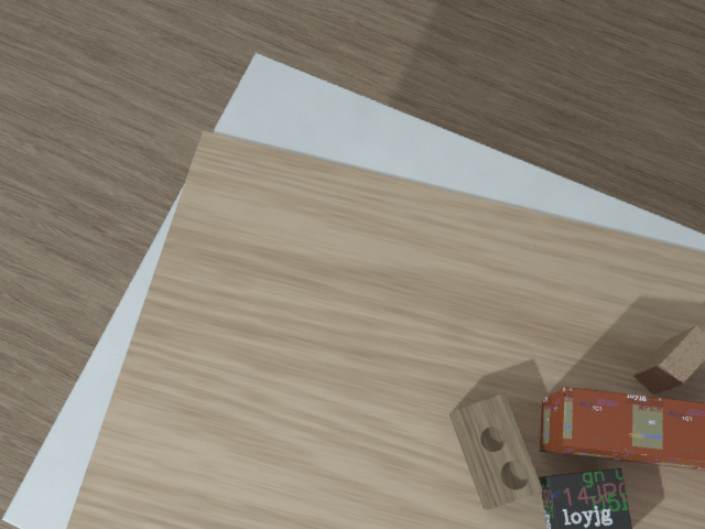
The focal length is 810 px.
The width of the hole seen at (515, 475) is 2.4 centimeters.
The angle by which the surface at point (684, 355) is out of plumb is 90°.
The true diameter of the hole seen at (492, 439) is 2.1 centimeters.
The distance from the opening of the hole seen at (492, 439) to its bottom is 0.9 centimeters.
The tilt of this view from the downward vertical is 16°.
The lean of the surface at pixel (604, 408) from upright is 90°.
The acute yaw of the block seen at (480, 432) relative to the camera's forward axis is 19°.
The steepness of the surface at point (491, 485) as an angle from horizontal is 0°.
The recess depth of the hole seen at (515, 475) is 0.9 centimeters.
